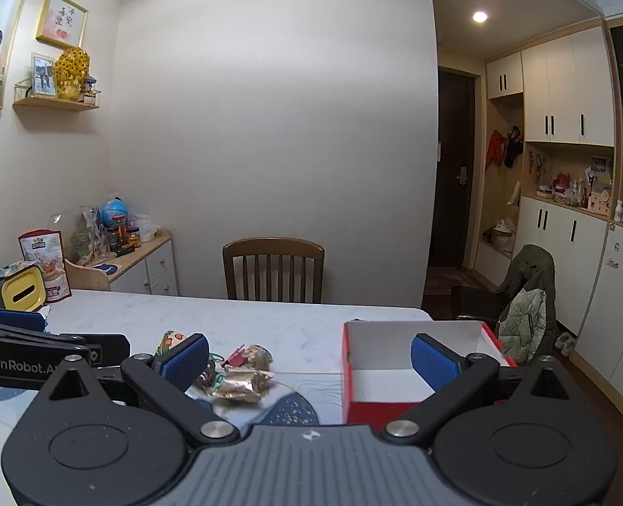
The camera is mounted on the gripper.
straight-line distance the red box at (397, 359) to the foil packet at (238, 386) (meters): 0.30
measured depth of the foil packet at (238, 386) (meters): 0.47
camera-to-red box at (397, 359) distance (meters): 0.57
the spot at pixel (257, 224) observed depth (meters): 1.46
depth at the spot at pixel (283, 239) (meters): 1.37
